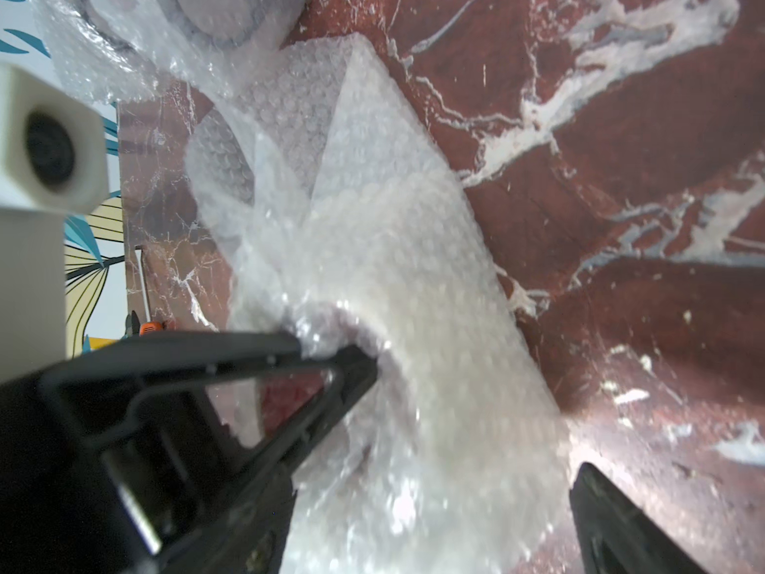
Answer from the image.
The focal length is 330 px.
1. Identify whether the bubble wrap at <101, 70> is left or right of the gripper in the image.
It's left for the bubble wrap at <101, 70>.
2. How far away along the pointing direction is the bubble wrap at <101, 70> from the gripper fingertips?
Looks like 20.5 cm.
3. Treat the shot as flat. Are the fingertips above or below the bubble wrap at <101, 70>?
The fingertips appear below the bubble wrap at <101, 70> in the shot.
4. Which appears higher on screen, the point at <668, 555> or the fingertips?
In the picture, the fingertips appear higher than the point at <668, 555>.
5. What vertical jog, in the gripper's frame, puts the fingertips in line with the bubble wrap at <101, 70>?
You'd move 11.3 cm up.
